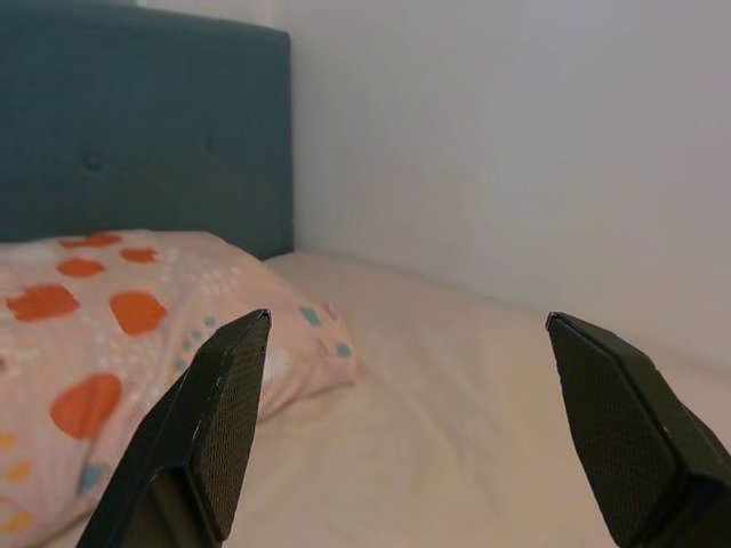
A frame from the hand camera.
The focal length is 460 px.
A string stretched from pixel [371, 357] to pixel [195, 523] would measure 64.7cm.
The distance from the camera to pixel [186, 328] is 49.9cm.
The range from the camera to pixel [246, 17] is 94.9cm.
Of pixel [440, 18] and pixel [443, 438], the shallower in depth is pixel [443, 438].
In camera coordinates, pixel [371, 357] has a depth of 71.1cm.
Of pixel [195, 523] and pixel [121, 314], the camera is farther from pixel [121, 314].
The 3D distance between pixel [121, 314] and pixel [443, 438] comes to 39.4cm.
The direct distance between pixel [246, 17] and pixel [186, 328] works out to 73.7cm.
